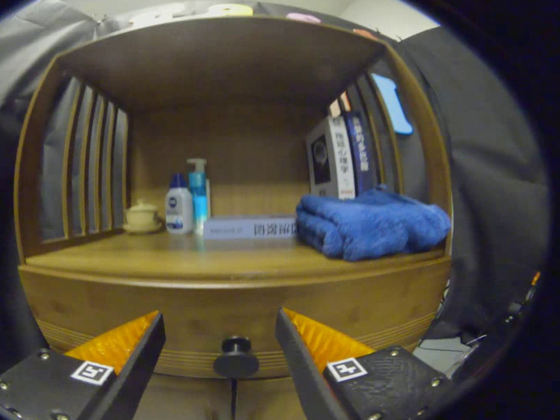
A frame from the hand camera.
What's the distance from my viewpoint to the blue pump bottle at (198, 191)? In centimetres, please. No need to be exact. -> 44 cm
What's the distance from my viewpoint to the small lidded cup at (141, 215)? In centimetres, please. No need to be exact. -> 39 cm
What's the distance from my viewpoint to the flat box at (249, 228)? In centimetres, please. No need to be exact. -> 37 cm
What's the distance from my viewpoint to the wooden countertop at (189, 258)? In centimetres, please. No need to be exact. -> 22 cm
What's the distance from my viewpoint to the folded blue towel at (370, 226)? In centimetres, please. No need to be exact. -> 20 cm
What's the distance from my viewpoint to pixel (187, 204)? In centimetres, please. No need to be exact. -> 41 cm
